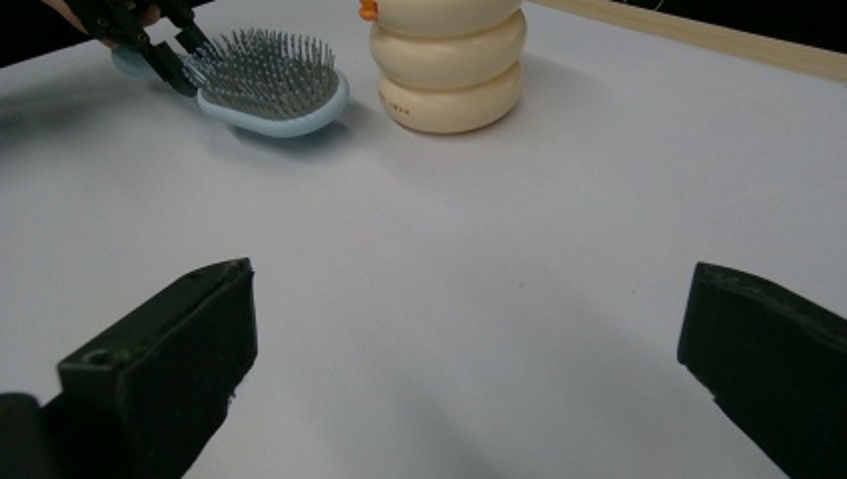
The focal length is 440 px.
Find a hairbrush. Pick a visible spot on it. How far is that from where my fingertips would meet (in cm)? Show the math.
Where the fingertips would meet: pixel (457, 264), depth ≈ 11.2 cm
Hairbrush: pixel (266, 76), depth ≈ 28.6 cm
Forward = object depth − fingertip depth = 28.6 − 11.2 = 17.4 cm
Right of the fingertips ≈ -11.2 cm
Down from the fingertips ≈ -11.4 cm
Distance = √(forward² + right² + down²) = √(17.4² + (-11.2)² + (-11.4)²) = 23.6 cm
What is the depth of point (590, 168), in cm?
26.1
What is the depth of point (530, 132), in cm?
29.1
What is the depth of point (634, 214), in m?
0.23
